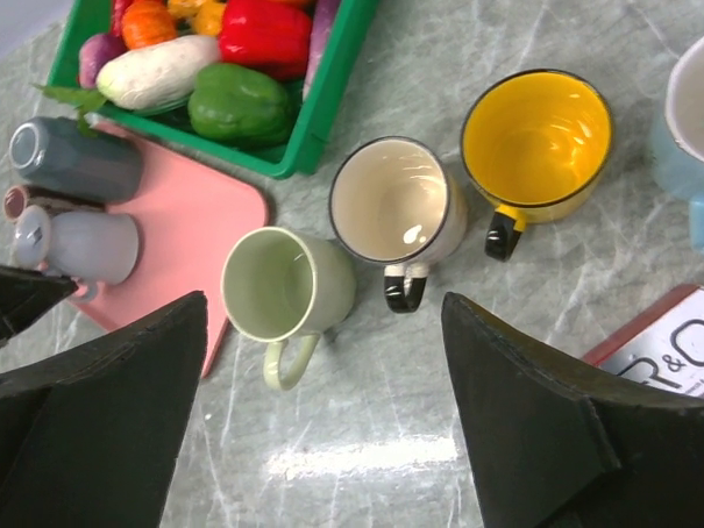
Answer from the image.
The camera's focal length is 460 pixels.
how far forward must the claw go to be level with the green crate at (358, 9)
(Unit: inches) 12.9 in
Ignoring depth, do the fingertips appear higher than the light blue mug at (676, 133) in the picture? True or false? False
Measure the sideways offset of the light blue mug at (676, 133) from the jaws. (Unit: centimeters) Right 17.2 cm
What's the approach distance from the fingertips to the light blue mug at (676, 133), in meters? 0.108 m
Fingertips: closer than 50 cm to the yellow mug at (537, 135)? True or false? True
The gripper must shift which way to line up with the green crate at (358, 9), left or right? Right
